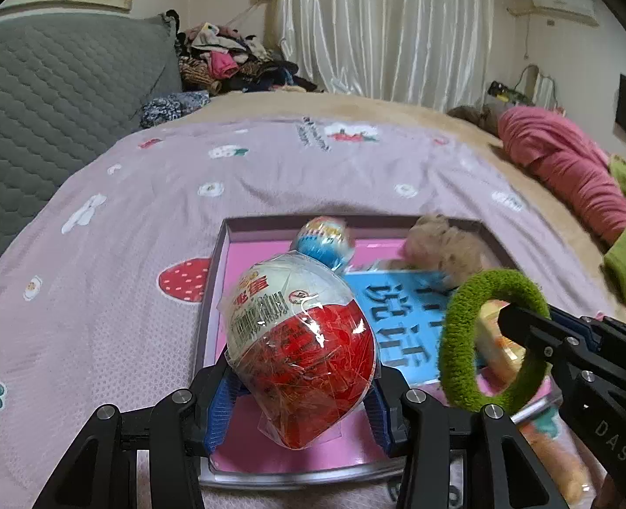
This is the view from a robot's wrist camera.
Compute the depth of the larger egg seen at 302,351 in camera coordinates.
7.4 cm.
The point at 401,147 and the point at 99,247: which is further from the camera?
The point at 401,147.
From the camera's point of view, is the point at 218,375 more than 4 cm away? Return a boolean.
True
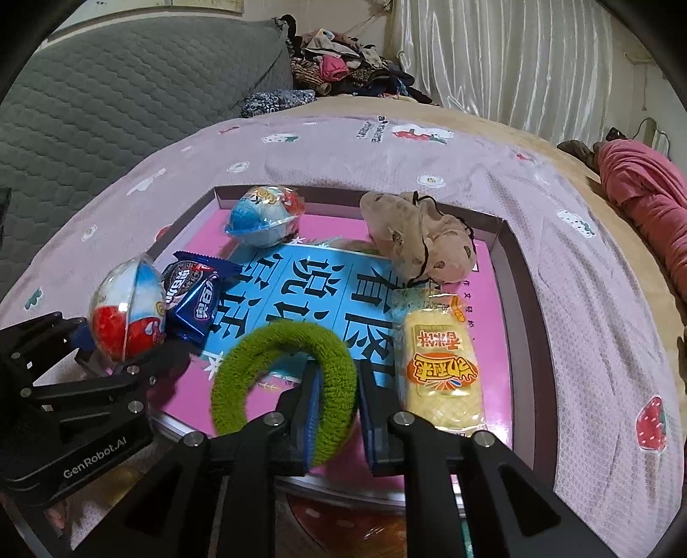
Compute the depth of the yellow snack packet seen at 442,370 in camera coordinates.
11.7 cm.
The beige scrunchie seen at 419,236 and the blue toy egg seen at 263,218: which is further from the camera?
The blue toy egg.
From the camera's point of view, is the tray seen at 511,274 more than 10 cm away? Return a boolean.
True
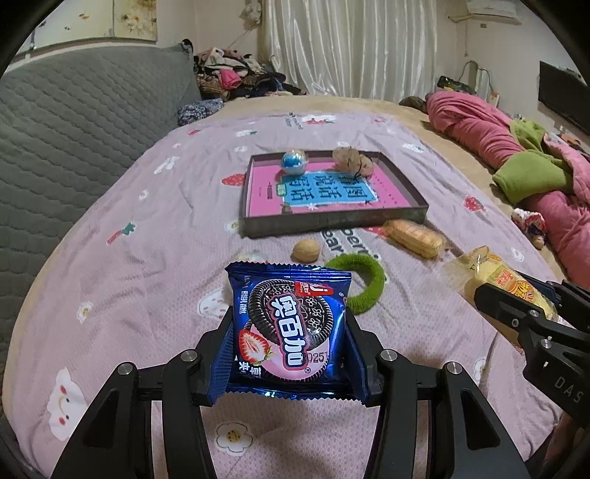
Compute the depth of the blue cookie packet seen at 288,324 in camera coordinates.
9.8 cm.
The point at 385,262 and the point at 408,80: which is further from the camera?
The point at 408,80.
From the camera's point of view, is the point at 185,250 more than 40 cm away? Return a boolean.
False
